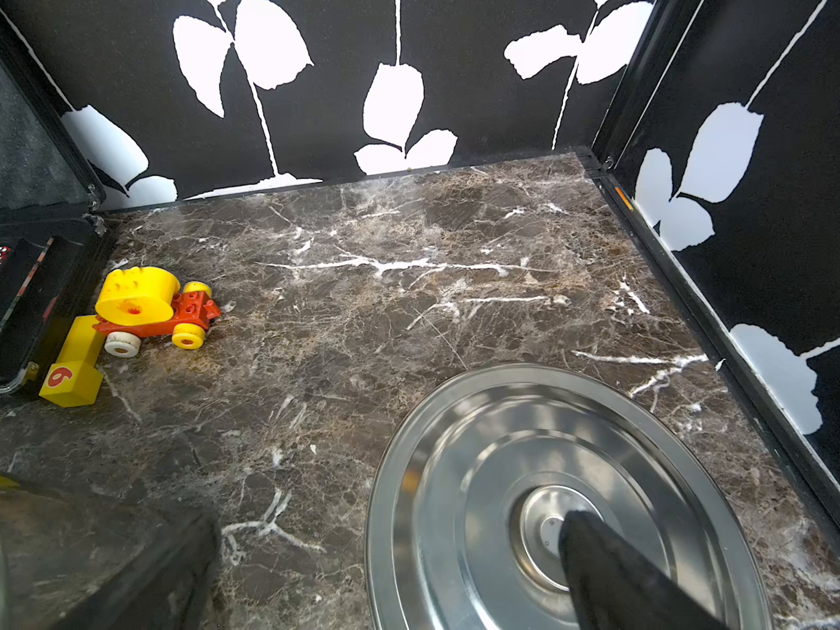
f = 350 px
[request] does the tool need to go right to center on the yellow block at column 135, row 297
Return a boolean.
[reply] False
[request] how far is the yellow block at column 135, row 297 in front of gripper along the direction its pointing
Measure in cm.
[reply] 22.1 centimeters
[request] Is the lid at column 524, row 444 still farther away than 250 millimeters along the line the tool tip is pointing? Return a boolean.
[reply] False
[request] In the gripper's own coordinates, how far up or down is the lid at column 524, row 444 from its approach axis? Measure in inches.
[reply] Down by 4.5 inches
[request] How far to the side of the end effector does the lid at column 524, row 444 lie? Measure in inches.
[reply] Right by 4.2 inches
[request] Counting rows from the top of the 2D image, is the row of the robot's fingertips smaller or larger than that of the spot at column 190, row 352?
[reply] Larger
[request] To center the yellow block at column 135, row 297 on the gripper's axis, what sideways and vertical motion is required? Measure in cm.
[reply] Left by 22.0 centimeters; down by 3.2 centimeters
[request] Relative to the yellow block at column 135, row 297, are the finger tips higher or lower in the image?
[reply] Lower
